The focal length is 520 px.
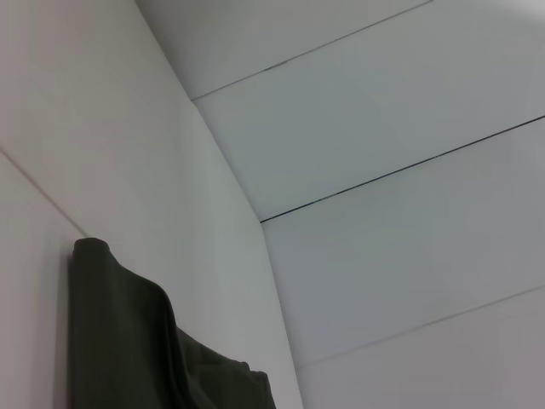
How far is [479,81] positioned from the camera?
107.3cm

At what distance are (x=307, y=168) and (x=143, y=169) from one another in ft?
2.078

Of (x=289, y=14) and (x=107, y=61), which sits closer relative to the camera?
(x=107, y=61)

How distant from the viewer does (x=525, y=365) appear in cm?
87.8

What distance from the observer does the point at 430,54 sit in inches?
39.95

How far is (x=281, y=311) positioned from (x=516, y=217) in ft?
1.673

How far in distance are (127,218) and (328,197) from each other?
2.619 feet

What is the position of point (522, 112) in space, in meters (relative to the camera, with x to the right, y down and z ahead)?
(0.557, -0.208, 1.143)

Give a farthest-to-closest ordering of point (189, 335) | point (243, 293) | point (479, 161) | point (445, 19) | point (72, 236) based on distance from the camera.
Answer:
point (479, 161)
point (445, 19)
point (243, 293)
point (189, 335)
point (72, 236)

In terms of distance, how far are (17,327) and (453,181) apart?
1023 mm

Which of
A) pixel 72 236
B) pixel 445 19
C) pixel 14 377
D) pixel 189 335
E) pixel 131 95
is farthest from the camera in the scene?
pixel 445 19

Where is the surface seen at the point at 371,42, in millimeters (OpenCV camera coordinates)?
(196, -310, 975)

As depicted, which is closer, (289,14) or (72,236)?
(72,236)

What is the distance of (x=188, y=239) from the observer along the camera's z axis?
64.1 cm

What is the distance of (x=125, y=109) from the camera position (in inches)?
23.37

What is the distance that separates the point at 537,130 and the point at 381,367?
629mm

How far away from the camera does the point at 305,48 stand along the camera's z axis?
37.90 inches

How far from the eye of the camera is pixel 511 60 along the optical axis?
105.1 cm

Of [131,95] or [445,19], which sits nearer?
[131,95]

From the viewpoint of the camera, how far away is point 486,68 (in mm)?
1056

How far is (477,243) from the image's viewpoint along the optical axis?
104.0 cm

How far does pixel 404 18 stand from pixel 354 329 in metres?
0.593

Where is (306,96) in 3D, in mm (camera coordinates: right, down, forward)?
(80, -222, 1035)
